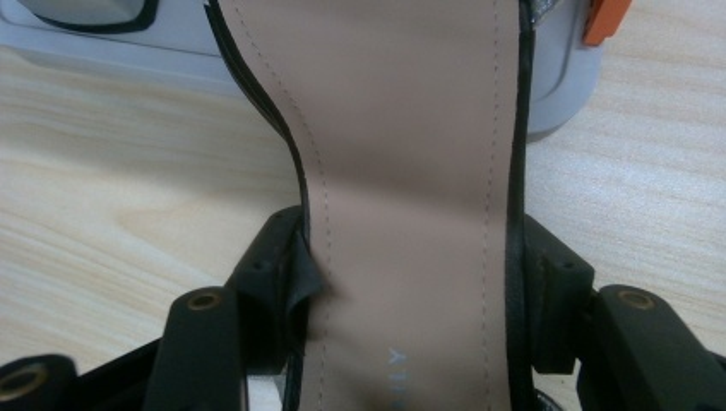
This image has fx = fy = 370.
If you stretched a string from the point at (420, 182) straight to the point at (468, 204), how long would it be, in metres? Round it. 0.01 m.
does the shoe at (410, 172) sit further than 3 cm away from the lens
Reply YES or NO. YES.
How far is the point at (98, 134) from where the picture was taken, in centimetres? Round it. 15 cm.
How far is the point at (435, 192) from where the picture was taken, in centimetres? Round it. 8 cm.
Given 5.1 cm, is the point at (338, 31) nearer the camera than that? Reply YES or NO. NO.
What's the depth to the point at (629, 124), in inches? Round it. 5 in.
